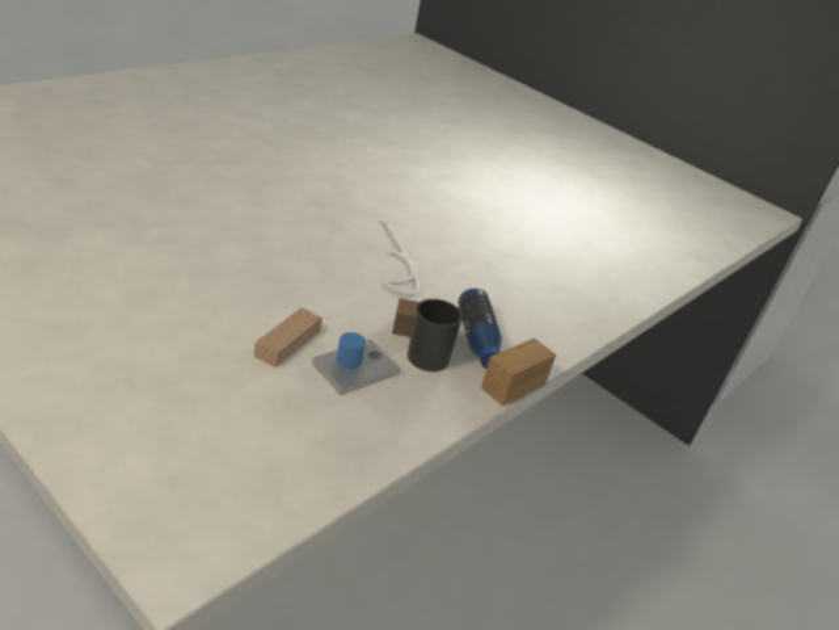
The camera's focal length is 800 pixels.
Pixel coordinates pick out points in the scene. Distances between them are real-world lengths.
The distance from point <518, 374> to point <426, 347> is 12.5 cm.
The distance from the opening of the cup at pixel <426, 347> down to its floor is 7.4 cm.
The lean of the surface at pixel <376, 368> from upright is 89 deg.
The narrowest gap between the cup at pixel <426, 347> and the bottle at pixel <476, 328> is 2.7 cm.
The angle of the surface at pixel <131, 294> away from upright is 90 deg.
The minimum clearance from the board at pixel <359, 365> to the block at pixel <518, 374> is 11.1 cm.
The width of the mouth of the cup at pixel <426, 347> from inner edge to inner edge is 5.6 cm.
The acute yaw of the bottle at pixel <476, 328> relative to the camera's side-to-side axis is 83 deg.
